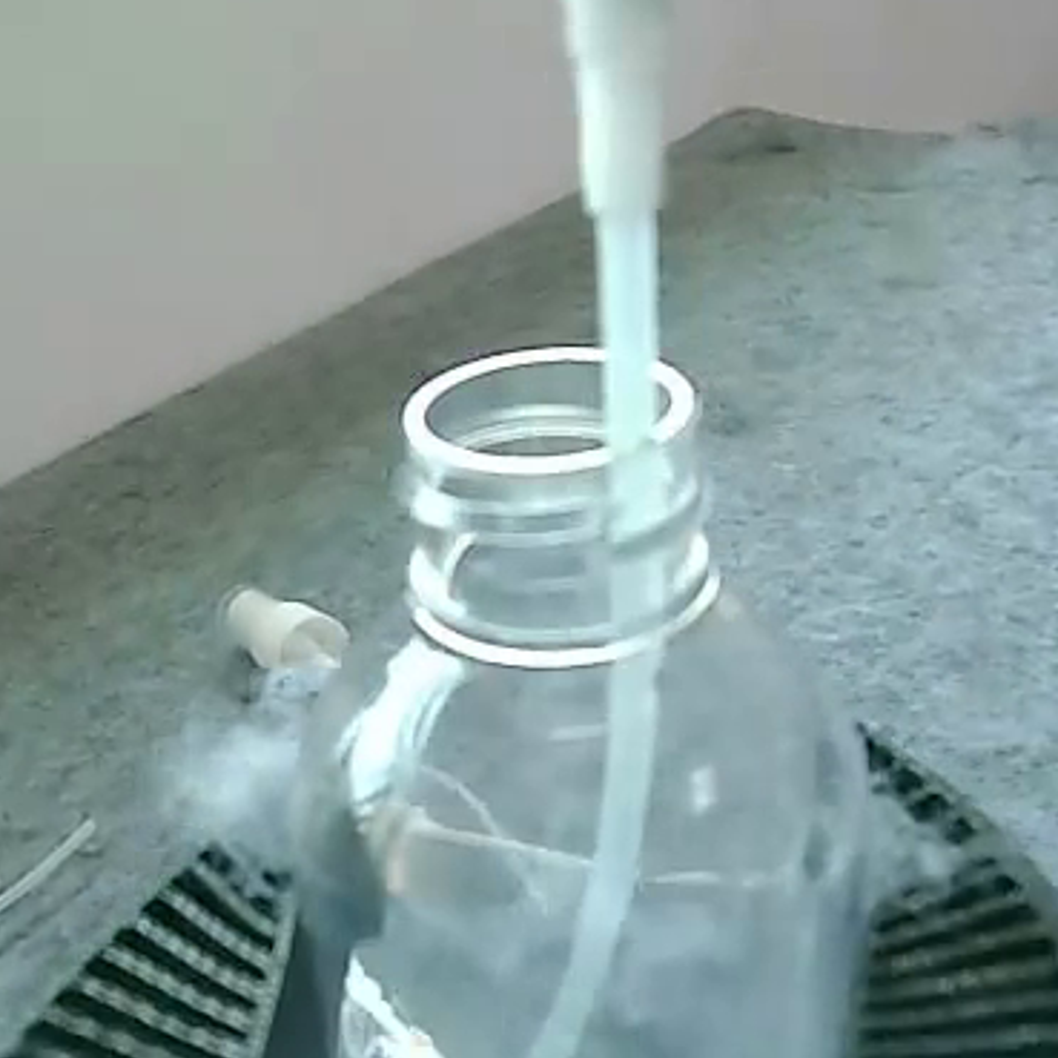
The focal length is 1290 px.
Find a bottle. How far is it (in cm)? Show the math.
Location: (600, 984)
Opposite edges: (299, 805), (864, 805)
Span in the image = 864 - 299 = 565 px
Actual span ≈ 4.7 cm
Distance = focal length * actual span / span in the image = 1290 * 4.7 / 565 = 10.7 cm
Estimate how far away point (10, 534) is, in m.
0.465
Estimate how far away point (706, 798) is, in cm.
9.9
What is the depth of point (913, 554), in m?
0.356
